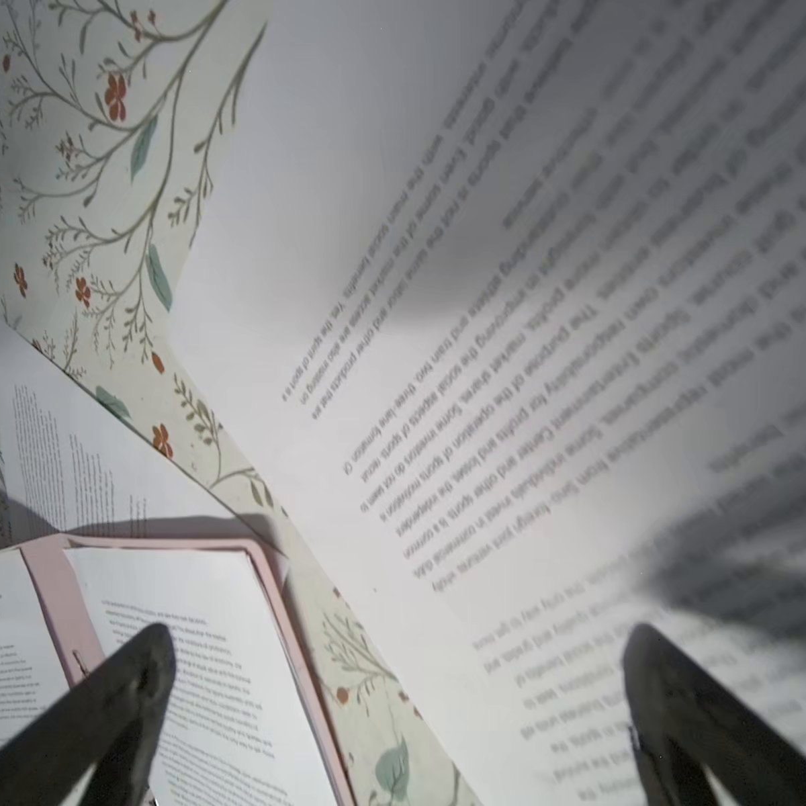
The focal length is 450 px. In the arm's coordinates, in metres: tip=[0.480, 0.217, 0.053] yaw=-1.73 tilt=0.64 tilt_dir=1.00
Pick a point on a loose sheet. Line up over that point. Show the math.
Loose sheet: at (617, 315)
Going straight down, the gripper lands at: (478, 555)
Gap right in the image ~ 0.030 m
Gap up in the image ~ 0.064 m
Image right, in the arm's axes = (cos(yaw), sin(yaw)) = (cos(-1.73), sin(-1.73)) = (-0.159, -0.987)
Image up, in the arm's axes = (-sin(yaw), cos(yaw)) = (0.987, -0.159)
Move = gap right * image right + gap up * image up = 0.030 * (-0.159, -0.987) + 0.064 * (0.987, -0.159) = (0.058, -0.040) m
Target = tip + move = (0.480, 0.217) + (0.058, -0.040) = (0.538, 0.177) m
Distance to move = sqrt(0.058**2 + (-0.040)**2) = 0.070 m
Lined up before the move (within 0.02 m)? 0.070 >= 0.02, so no
